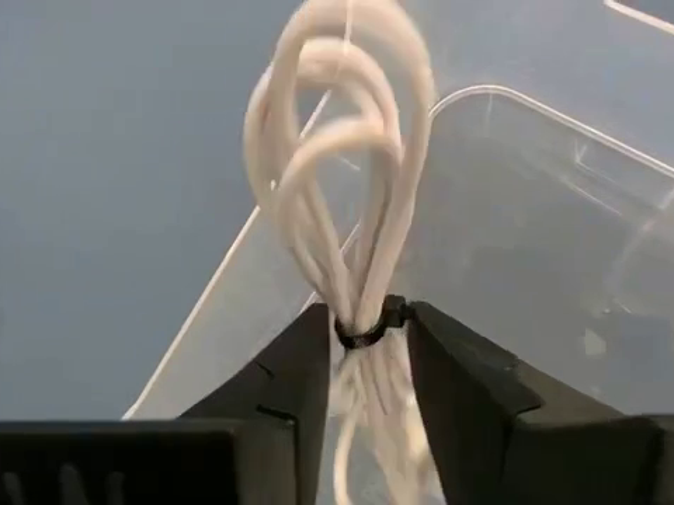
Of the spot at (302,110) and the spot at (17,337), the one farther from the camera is the spot at (17,337).
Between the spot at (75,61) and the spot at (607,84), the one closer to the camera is the spot at (607,84).
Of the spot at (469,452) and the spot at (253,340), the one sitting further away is the spot at (253,340).
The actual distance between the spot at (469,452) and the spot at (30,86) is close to 10 inches.
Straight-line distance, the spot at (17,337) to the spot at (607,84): 10 inches.
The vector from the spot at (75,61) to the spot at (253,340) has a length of 6 inches.
